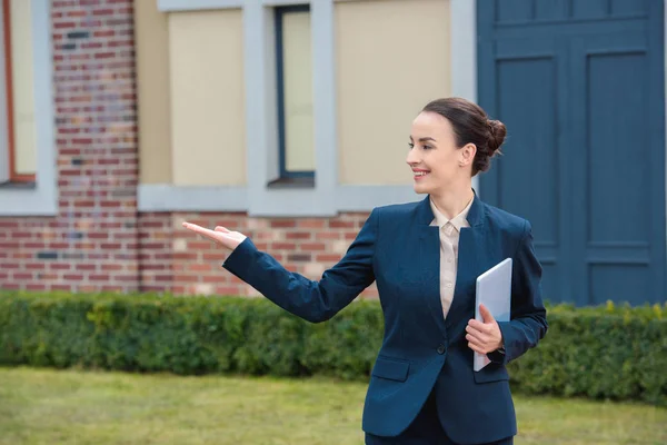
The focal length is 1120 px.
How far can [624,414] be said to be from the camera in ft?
24.8

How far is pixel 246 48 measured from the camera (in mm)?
9633

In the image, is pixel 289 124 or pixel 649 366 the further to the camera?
pixel 289 124

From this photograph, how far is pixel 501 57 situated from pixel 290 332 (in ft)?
9.05

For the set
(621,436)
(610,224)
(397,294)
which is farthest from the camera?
(610,224)

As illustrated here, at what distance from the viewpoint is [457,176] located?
3.73 m

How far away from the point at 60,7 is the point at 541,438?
19.7ft

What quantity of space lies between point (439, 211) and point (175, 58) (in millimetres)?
6546

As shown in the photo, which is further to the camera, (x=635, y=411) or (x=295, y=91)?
(x=295, y=91)

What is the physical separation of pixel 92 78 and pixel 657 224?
509 centimetres

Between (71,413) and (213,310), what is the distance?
5.20 ft

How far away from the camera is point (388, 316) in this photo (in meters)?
3.73

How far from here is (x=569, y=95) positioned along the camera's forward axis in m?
8.75

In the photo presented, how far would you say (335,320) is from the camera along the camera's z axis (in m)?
8.71

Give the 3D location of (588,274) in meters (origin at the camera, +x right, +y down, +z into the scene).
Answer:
(2.00, 0.41, 8.78)

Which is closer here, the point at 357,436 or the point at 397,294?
the point at 397,294

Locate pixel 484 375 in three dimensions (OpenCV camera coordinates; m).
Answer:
(0.49, 0.50, 3.63)

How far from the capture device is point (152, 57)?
1005 cm

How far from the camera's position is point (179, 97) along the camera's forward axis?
32.6ft

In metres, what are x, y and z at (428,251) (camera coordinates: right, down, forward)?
(0.31, 0.10, 3.68)

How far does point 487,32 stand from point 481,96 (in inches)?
19.9

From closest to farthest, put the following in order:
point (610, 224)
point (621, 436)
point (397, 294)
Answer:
point (397, 294)
point (621, 436)
point (610, 224)

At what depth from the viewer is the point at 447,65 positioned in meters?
9.06
